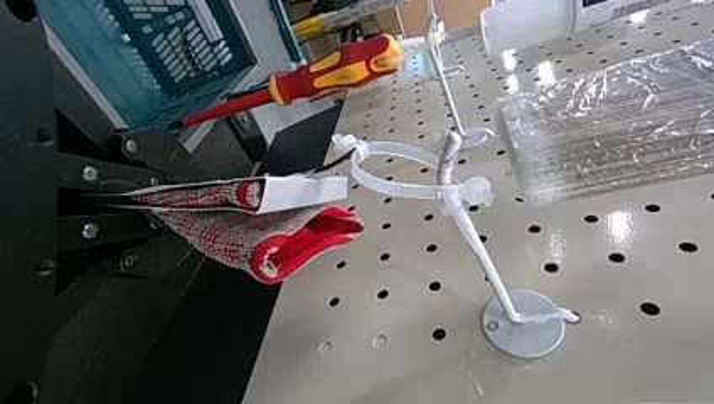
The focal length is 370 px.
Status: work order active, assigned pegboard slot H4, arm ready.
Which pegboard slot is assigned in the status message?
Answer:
The assigned pegboard slot is H4.
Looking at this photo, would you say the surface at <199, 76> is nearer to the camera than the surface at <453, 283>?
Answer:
No.
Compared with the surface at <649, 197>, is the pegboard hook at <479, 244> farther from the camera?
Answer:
No.
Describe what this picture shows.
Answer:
A dark gripper holds a grey and red knitted item with a white card near a perforated board with metal hooks, a red and yellow screwdriver and a clear plastic package.
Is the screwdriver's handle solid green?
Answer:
No, the handle is red and yellow.
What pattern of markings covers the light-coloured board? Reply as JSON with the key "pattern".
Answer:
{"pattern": "rows of round holes"}
